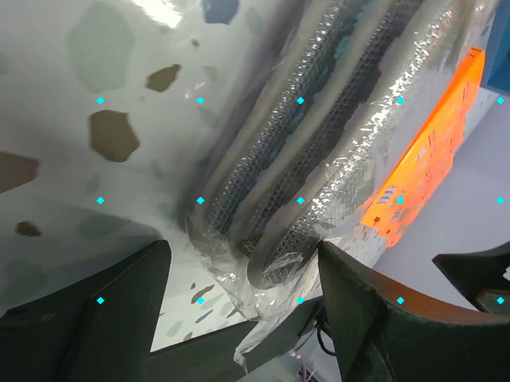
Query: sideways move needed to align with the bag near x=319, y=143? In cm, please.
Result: right: 3.0
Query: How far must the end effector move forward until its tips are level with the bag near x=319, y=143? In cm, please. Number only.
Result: 0.8
